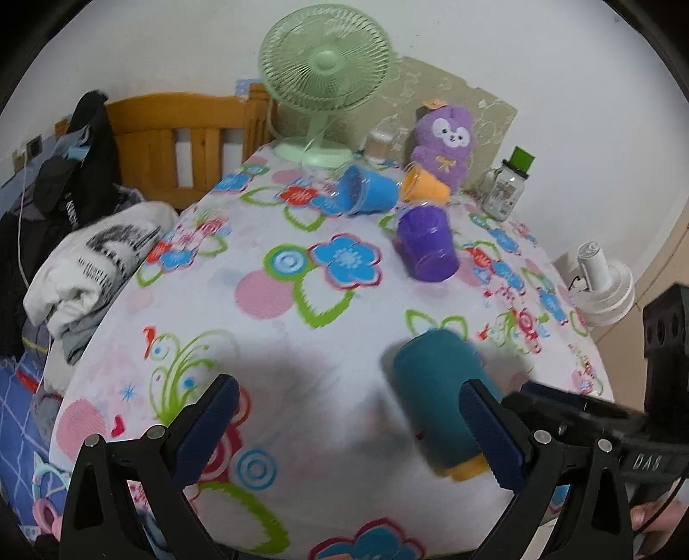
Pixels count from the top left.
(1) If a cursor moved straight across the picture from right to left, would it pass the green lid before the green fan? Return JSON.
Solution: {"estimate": "yes"}
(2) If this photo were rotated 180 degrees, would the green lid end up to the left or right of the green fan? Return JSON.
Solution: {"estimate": "left"}
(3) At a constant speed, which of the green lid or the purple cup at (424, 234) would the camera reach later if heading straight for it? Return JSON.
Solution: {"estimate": "the green lid"}
